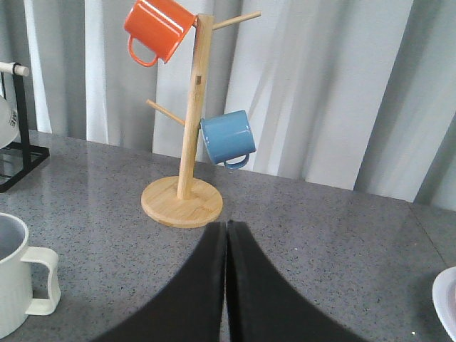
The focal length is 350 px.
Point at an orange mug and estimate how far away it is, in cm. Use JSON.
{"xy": [159, 23], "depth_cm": 43.0}
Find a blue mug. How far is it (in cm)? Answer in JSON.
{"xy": [226, 133], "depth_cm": 49.0}
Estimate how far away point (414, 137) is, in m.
0.630
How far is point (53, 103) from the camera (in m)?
0.691
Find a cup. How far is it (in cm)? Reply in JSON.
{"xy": [18, 304], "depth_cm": 33.3}
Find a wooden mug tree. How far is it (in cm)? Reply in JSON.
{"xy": [181, 201], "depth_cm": 55.6}
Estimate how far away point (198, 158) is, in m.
0.712
